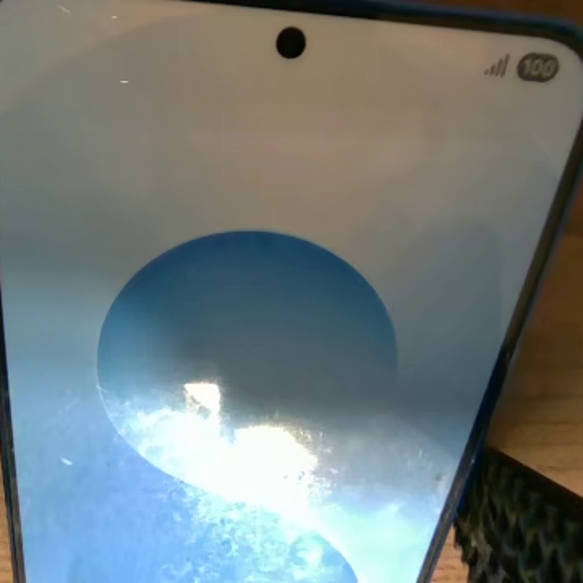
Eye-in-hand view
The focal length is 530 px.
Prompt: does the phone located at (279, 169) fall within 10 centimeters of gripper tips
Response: Yes

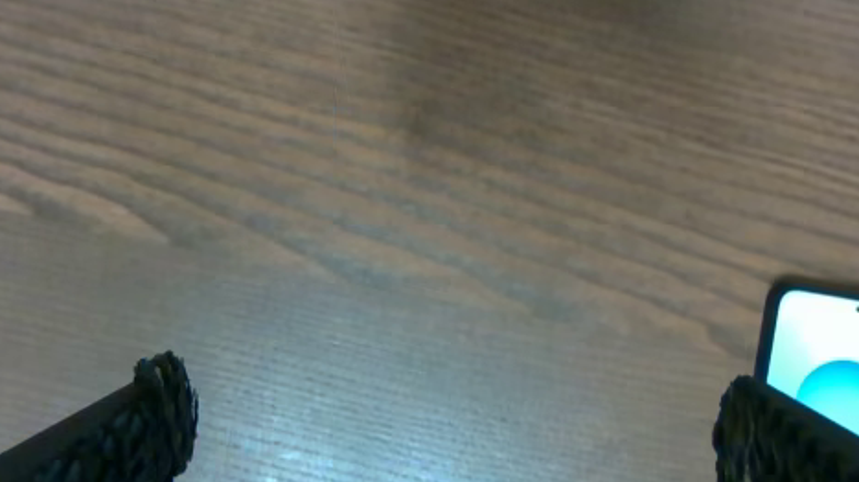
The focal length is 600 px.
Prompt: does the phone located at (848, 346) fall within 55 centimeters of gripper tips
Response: Yes

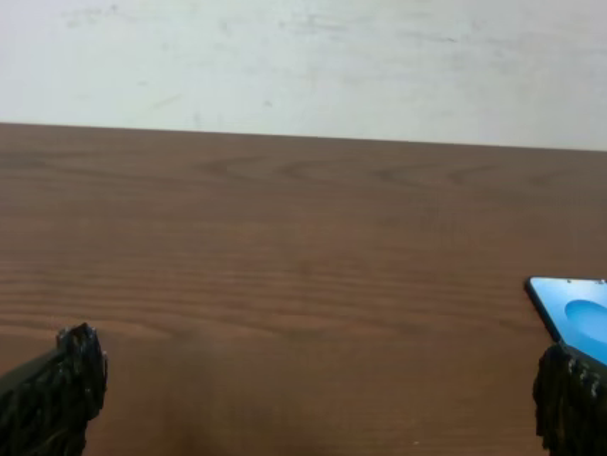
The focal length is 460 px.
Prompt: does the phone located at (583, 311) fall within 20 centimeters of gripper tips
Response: No

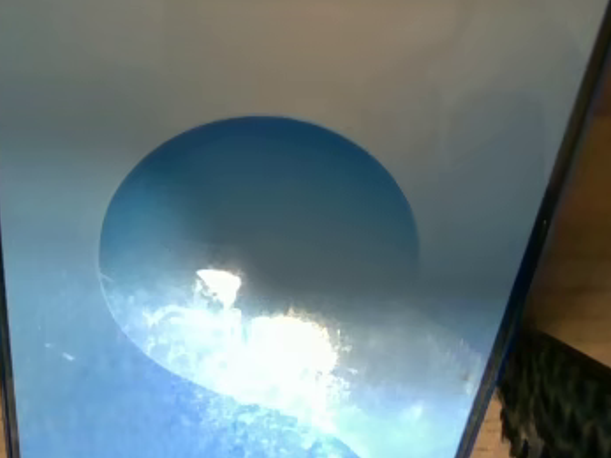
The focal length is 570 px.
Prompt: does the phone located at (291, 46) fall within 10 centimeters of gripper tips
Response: Yes

